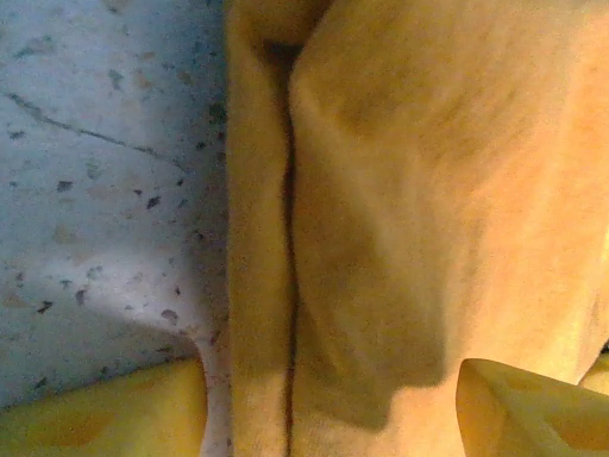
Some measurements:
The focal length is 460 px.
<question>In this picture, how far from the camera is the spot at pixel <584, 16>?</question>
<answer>Along the camera's viewing axis, the spot at pixel <584, 16> is 4.2 in out.</answer>
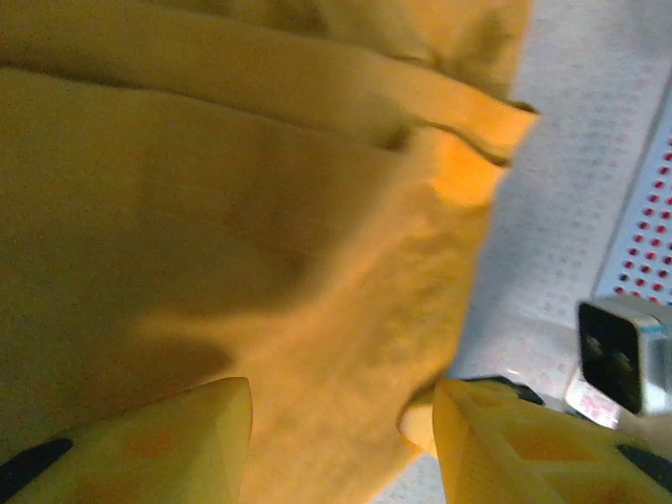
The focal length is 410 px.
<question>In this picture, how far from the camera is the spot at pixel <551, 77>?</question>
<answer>Along the camera's viewing axis, the spot at pixel <551, 77> is 9.3 in out.</answer>
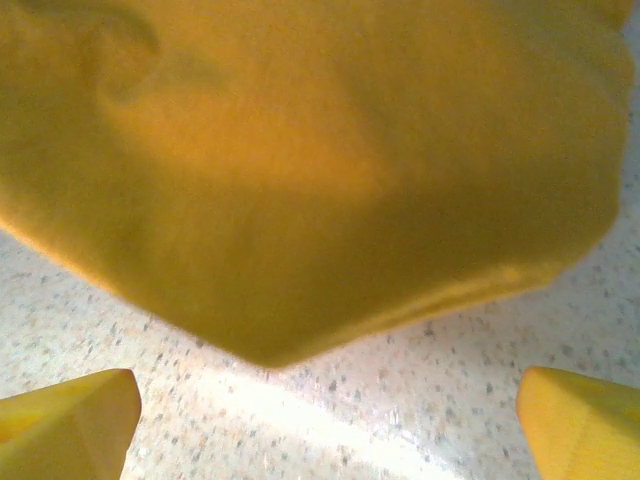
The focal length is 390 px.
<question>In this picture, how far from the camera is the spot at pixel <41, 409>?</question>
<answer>Along the camera's viewing axis, the spot at pixel <41, 409> is 2.8 in out.</answer>
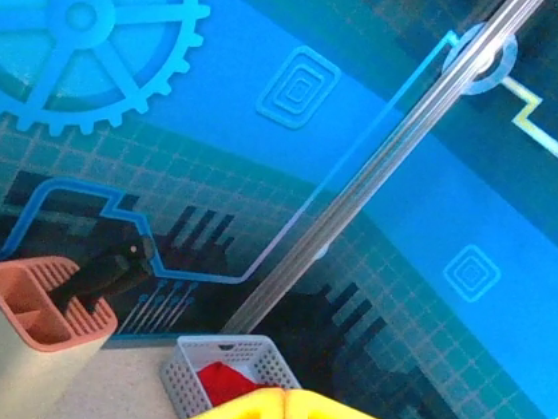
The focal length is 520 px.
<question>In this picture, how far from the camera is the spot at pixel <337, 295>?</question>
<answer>Along the camera's viewing axis, the spot at pixel <337, 295> is 39.7 in out.</answer>
